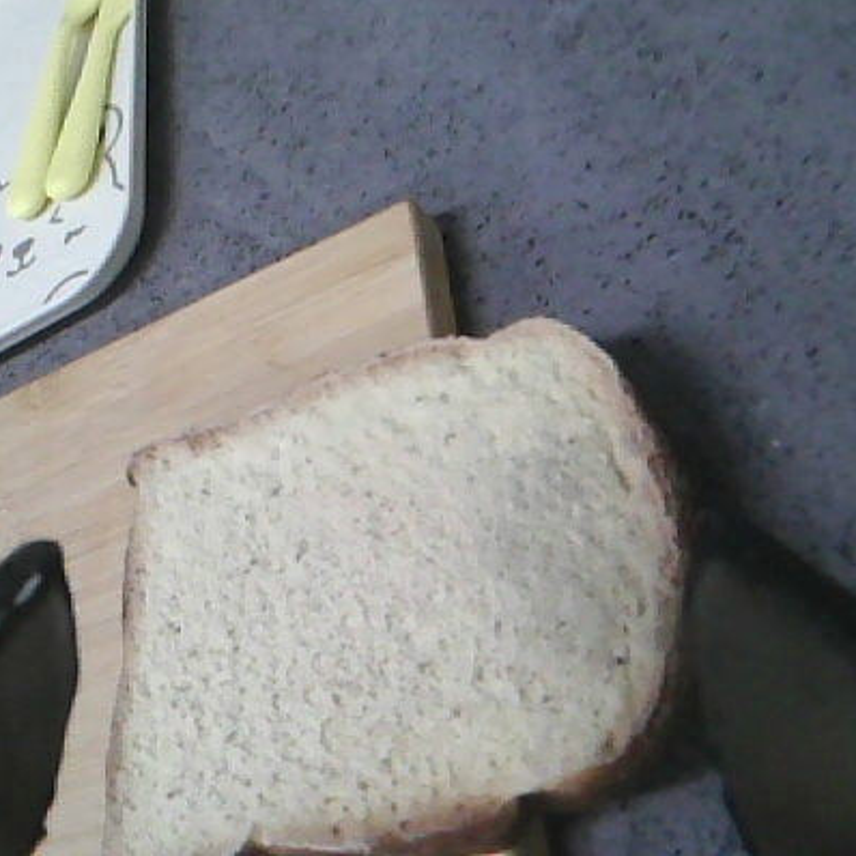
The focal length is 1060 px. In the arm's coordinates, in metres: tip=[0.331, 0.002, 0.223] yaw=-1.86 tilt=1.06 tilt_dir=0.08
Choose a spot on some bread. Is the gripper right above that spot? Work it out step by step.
Bread: pixel (405, 577)
Where the gripper would land: (743, 780)
Gap right in the image ≈ -0.052 m
Gap up in the image ≈ 0.040 m
Image right, in the arm's axes = (cos(yaw), sin(yaw)) = (cos(-1.86), sin(-1.86)) = (-0.285, -0.958)
Image up, in the arm's axes = (-sin(yaw), cos(yaw)) = (0.958, -0.285)
Move = gap right · image right + gap up · image up = -0.052 · (-0.285, -0.958) + 0.040 · (0.958, -0.285) = (0.053, 0.038) m
Target = tip + move = (0.331, 0.002) + (0.053, 0.038) = (0.384, 0.040) m
Length of the move = √(0.053² + 0.038²) = 0.065 m
Lined up (within 0.02 m)? 0.065 ≥ 0.02, so no
